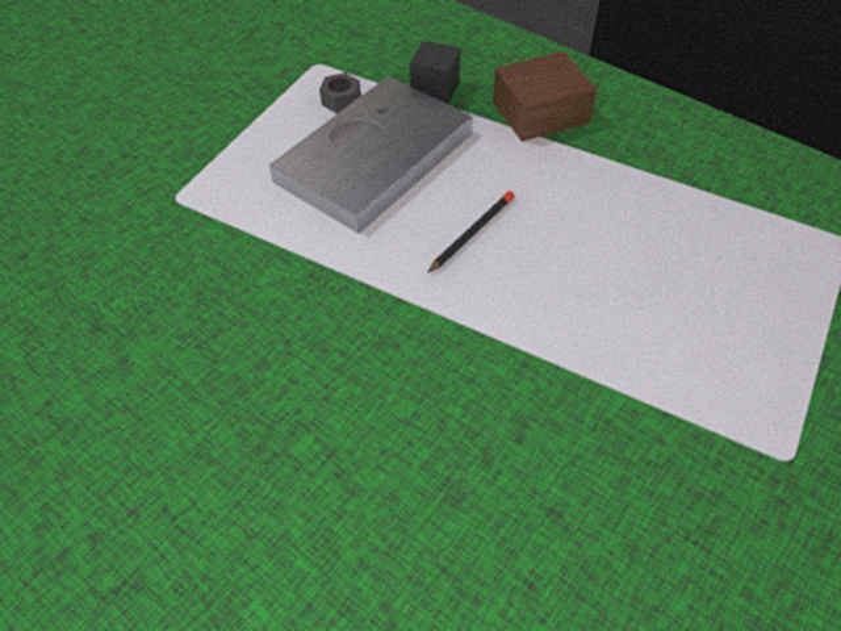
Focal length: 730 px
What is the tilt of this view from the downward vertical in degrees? 37
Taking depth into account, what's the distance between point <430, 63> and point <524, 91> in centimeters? 8.7
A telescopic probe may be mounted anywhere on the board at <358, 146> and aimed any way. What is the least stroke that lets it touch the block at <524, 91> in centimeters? 3.4
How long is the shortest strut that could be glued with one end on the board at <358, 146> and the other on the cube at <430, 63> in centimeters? 0.7
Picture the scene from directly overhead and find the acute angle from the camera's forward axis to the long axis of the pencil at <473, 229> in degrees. 40
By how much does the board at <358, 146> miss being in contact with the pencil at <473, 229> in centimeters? 6.3
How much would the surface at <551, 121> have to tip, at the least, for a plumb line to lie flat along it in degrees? 0
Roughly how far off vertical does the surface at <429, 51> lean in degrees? 90
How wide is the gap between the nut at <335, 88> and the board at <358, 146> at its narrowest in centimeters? 0.8
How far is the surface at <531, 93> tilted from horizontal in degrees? 0
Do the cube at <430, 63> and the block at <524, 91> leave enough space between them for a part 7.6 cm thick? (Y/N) N
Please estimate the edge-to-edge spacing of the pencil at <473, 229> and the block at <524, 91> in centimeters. 6.6
